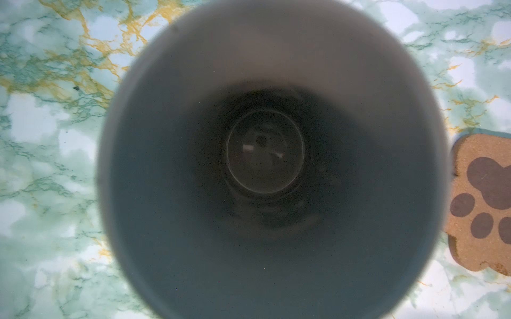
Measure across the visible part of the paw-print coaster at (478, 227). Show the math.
True size ≈ 12.2 cm
Opposite edges: (477, 134), (477, 270)
Size in pixels = 270 - 134 = 136 px
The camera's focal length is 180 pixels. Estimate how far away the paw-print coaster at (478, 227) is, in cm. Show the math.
Distance from the camera = focal length · true size / size in pixels = 180 · 12.2 / 136 = 16.1 cm
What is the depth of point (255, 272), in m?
0.062
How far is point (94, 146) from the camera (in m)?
0.163
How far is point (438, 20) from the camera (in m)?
0.176
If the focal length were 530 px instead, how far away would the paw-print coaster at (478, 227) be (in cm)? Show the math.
Distance from the camera = focal length · true size / size in pixels = 530 · 12.2 / 136 = 47.5 cm
